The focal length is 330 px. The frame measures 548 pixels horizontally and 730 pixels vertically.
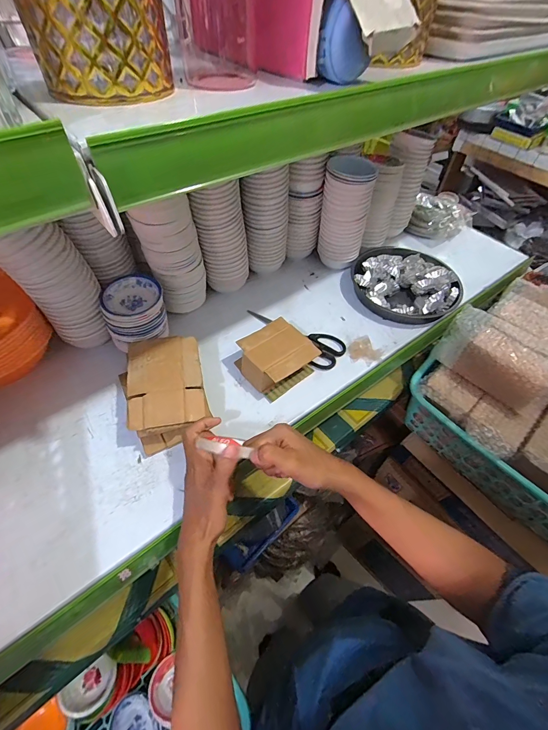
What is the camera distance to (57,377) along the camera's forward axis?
523 mm

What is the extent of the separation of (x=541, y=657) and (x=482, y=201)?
255.0 centimetres

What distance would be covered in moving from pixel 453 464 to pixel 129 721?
736mm

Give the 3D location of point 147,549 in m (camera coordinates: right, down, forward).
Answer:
(-0.151, 0.222, 0.396)

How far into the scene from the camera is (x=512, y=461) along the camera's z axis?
1.771 feet

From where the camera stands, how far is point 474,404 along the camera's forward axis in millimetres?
582

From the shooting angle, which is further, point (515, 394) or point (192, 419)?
point (515, 394)

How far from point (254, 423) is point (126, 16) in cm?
42.7

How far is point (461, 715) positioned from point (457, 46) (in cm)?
65.3

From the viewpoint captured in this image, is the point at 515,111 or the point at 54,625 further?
the point at 515,111

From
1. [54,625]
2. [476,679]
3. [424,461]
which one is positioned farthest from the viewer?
[424,461]

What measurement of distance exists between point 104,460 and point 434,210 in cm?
86.8

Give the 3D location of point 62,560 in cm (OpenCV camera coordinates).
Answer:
(-24.0, 22.2, 37.5)

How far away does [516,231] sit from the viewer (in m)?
2.056

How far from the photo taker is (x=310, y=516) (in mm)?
1033

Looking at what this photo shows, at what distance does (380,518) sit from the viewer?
37.3 cm

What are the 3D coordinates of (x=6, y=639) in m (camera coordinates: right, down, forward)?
(-0.264, 0.271, 0.326)

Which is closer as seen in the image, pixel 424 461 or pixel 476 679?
pixel 476 679

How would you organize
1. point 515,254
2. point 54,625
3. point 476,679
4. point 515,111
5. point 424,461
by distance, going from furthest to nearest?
point 515,111 → point 515,254 → point 424,461 → point 54,625 → point 476,679

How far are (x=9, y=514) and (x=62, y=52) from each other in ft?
1.511

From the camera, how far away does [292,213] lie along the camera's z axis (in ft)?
2.104

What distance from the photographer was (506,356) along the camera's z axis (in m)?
0.534

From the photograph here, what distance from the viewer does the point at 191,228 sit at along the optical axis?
51.7 centimetres
